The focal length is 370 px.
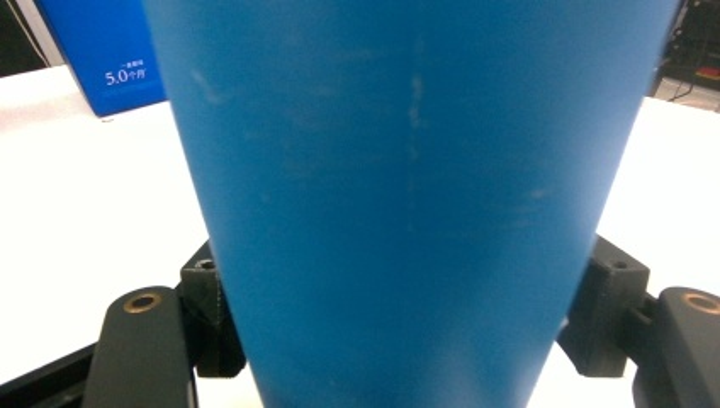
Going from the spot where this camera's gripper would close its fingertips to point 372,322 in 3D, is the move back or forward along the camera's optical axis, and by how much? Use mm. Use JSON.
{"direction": "back", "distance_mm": 57}

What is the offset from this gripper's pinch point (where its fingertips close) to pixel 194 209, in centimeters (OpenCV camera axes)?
(-10.5, -0.3, 10.3)

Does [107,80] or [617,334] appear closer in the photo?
[617,334]

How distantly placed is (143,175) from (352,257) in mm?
247

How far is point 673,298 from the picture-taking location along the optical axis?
0.214ft

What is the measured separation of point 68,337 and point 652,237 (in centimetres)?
27.3

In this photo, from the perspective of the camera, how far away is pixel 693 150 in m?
0.252

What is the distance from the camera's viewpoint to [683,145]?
0.848 ft

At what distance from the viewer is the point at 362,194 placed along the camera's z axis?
0.148ft

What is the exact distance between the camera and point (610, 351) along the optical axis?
7.3 centimetres

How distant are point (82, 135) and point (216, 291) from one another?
0.315 metres

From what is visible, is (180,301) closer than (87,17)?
Yes

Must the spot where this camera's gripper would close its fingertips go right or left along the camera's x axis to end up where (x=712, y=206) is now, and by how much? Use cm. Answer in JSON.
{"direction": "right", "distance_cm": 18.8}

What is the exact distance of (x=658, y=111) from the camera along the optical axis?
303 mm

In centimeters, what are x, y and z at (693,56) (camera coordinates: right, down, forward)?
(129.7, -56.8, 142.6)

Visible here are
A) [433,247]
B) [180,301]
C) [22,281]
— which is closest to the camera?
[433,247]

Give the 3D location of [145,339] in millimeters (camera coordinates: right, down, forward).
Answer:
(-34, 21, 57)

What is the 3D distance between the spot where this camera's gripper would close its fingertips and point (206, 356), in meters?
0.060

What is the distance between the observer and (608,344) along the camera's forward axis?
0.073 m

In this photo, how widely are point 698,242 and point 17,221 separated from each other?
368 mm

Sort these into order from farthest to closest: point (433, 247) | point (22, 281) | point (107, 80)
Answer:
point (107, 80) > point (22, 281) > point (433, 247)

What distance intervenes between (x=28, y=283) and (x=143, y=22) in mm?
240

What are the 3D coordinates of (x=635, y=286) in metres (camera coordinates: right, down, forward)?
(0.053, 0.016, 0.070)

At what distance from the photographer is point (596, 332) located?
7.2 centimetres

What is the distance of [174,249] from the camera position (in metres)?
0.190

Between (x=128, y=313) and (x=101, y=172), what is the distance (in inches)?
9.42

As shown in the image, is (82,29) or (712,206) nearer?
(712,206)
